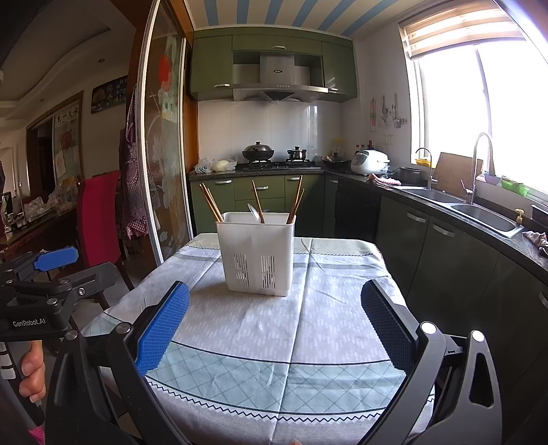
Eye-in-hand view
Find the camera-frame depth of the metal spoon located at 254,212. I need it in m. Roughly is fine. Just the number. 0.40
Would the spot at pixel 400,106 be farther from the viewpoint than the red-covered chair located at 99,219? yes
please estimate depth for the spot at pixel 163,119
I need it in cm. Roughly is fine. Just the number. 113
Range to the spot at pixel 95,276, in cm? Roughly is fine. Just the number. 11
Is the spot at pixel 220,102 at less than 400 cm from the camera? yes
